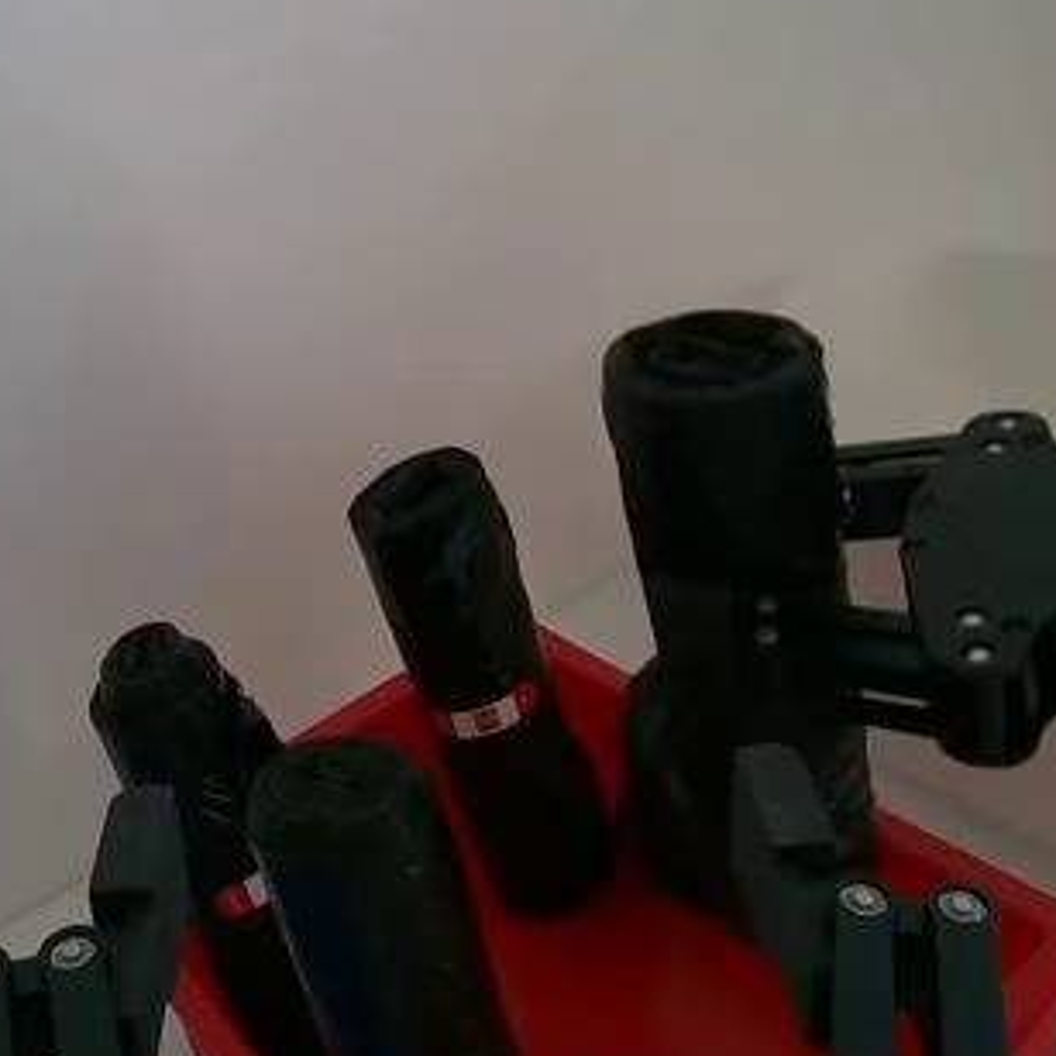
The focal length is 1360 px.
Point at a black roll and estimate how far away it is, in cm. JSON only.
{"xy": [431, 524], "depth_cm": 39.1}
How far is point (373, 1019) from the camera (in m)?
0.284
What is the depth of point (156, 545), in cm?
53.0
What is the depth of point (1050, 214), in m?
0.754
